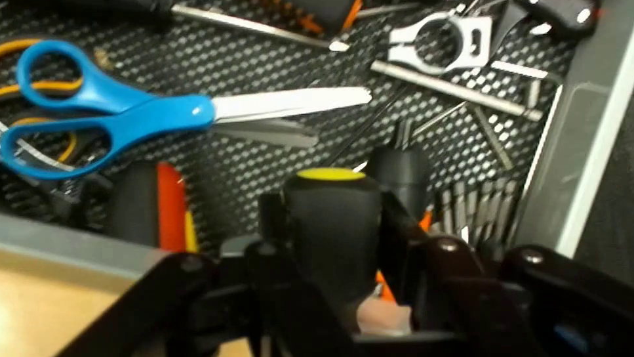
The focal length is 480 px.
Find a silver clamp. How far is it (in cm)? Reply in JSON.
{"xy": [471, 28], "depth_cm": 28.2}
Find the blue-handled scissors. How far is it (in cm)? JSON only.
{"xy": [147, 115], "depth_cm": 29.8}
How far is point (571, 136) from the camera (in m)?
0.275
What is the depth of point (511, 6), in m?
0.282
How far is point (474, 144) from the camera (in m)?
0.301
